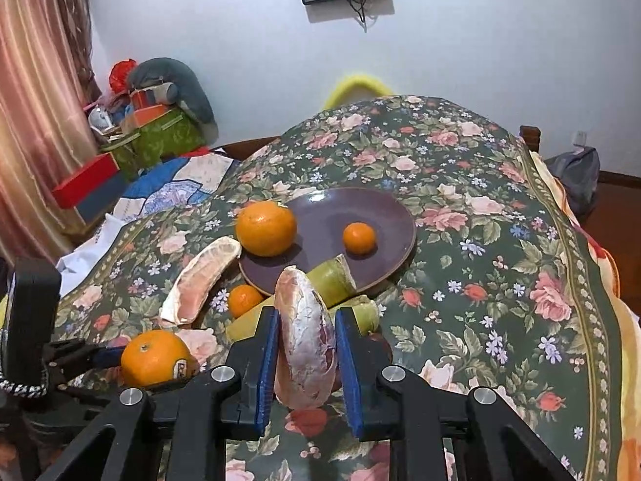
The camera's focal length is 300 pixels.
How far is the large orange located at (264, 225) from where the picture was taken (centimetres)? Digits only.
31.0

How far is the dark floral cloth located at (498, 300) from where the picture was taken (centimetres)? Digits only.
23.4

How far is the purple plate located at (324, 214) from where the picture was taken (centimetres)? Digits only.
38.1

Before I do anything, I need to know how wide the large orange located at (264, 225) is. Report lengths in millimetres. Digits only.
66

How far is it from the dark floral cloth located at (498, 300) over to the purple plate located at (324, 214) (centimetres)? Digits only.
23.0

